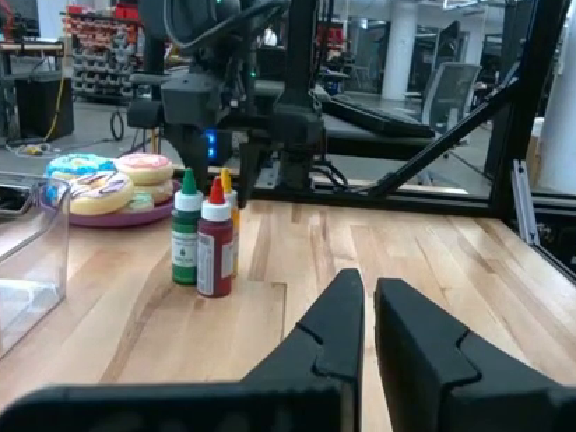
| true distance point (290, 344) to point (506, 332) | 44.1 centimetres |
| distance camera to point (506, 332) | 43.7 centimetres |
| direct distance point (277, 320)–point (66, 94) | 404.9 centimetres |
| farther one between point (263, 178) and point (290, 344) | Point (263, 178) |
